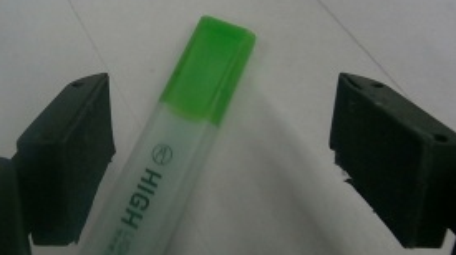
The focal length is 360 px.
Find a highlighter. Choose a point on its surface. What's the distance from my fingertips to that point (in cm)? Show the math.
Where the fingertips would meet: pixel (218, 98), depth ≈ 11.2 cm
Highlighter: pixel (186, 126), depth ≈ 12.5 cm
Ahead = object depth - fingertip depth = 12.5 - 11.2 = 1.3 cm
Right of the fingertips ≈ -1.0 cm
Down from the fingertips ≈ 1.1 cm
Total distance = √(ahead² + right² + down²) = √(1.3² + (-1.0)² + 1.1²) = 2.0 cm
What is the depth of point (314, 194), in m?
0.127
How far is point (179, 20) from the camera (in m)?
0.158
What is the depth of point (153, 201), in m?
0.116
